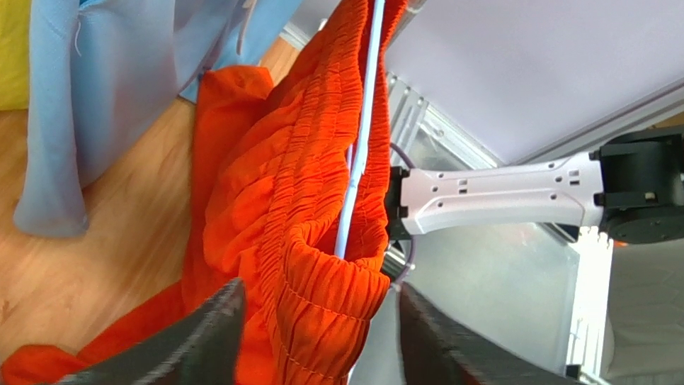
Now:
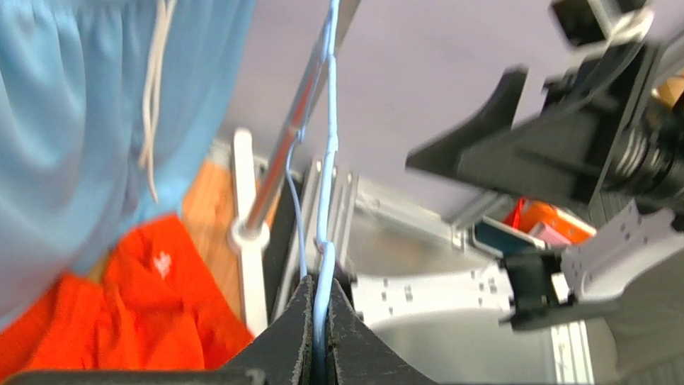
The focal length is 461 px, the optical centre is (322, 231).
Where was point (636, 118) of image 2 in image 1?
out of view
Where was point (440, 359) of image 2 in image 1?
[465, 297]
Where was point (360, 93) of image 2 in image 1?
[462, 9]
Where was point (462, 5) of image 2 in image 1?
out of view
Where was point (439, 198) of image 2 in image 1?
[503, 145]
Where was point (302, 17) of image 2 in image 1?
out of view
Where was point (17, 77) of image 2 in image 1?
out of view
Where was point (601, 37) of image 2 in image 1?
out of view
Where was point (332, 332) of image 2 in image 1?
on the gripper
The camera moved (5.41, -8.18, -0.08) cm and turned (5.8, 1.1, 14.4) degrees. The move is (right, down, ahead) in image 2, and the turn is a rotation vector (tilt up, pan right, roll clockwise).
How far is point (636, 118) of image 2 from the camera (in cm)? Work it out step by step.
In image 1: out of view, so can't triangulate
Depth by eye: about 25.9 cm
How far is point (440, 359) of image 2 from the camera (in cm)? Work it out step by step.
In image 1: (465, 297)
Lens distortion: small
With the camera's turn undone = (465, 297) rotated by (-5.8, -1.1, -14.4) degrees = (475, 307)
Disparity in y = 307 - 359 = -52 px
Pixels from centre = 307 - 231 = 76 px
Depth = (focal length * move down - pixels from centre * move ahead) / disparity = (461 * (-8.18) - 76 * (-0.08)) / (-52) = (-3770.98 - (-6.08)) / (-52) = -3764.9 / (-52) = 72.4 cm
